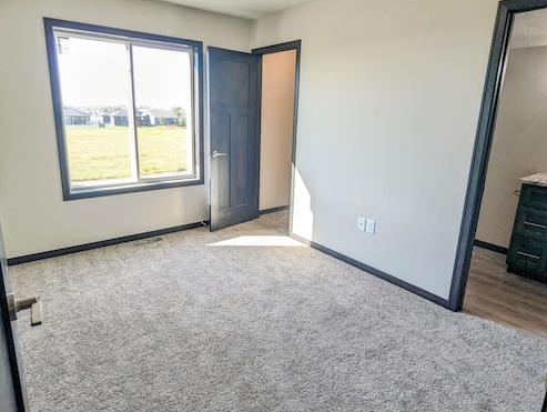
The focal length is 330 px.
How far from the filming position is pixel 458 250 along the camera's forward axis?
2538 mm

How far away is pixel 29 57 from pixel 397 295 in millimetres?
3720

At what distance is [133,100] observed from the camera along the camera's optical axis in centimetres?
335

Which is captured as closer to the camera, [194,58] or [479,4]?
[479,4]

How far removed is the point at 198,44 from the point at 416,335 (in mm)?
3508

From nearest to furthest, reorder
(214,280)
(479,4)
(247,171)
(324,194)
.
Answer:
(479,4), (214,280), (324,194), (247,171)

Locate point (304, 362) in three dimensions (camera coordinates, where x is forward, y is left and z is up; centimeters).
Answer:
(200, -18, -91)

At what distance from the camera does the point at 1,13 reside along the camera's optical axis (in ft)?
8.14

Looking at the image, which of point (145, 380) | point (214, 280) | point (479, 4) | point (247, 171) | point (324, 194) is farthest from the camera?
point (247, 171)

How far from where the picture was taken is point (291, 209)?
3870 millimetres

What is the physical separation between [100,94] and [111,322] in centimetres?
220

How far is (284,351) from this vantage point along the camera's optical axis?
208 cm

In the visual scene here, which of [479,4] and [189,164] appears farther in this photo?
[189,164]

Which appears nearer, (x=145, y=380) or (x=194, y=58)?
(x=145, y=380)

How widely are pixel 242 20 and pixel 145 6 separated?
1.18 m

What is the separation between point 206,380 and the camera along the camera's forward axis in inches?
71.7

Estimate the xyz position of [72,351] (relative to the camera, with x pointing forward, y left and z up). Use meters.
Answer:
(1.97, 1.21, -0.87)

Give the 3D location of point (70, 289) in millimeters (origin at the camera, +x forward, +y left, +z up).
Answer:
(2623, 1651, -670)

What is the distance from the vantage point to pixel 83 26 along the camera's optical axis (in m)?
2.86

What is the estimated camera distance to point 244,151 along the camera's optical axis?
166 inches

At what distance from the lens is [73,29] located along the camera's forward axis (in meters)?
2.84

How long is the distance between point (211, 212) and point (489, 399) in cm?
298

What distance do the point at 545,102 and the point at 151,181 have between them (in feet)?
13.8
